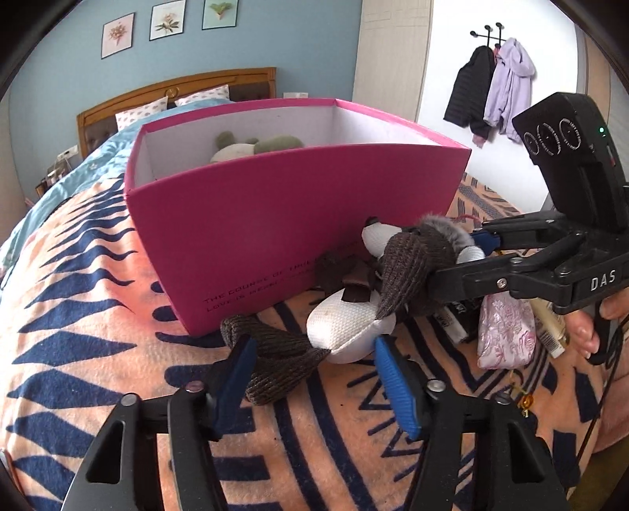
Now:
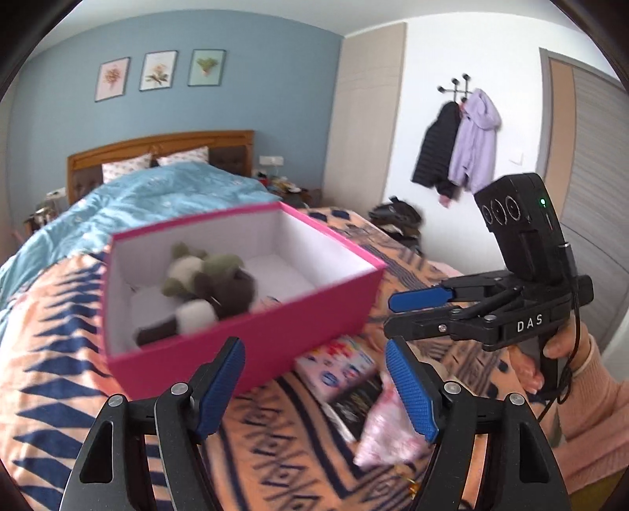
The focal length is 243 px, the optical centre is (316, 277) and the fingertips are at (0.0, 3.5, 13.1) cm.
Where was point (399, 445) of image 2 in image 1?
[518, 342]
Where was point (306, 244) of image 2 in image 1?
[369, 136]
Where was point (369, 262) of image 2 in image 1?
[447, 145]
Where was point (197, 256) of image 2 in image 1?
[247, 143]
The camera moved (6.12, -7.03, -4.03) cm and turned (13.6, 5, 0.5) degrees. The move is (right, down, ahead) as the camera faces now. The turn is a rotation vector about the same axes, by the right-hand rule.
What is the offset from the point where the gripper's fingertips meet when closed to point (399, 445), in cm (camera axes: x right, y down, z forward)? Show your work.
Match in image 1: (518, 342)
Lens distortion: too large to triangulate
Depth: about 16.0 cm
Right of the camera: about 7.0 cm
Down from the camera: about 14.2 cm
Offset = (right, down, depth) - fingertips = (7.0, 14.2, 16.0) - (0.0, 3.5, 13.1) = (7.0, 10.7, 2.9) cm
Between the fingers? no
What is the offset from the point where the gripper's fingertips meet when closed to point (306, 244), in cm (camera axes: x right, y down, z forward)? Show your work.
Match in image 1: (369, 136)
Lens distortion: too large to triangulate
Depth: about 37.9 cm
Right of the camera = (x - centre x) * depth / focal length = (306 - 316) * 37.9 / 243 = -1.6 cm
Down from the camera = (y - centre y) * depth / focal length = (244 - 277) * 37.9 / 243 = -5.1 cm
Offset = (right, down, depth) - fingertips = (-1.6, -5.1, 37.9) - (0.0, 3.5, 13.1) = (-1.6, -8.6, 24.8) cm
Between the fingers? no
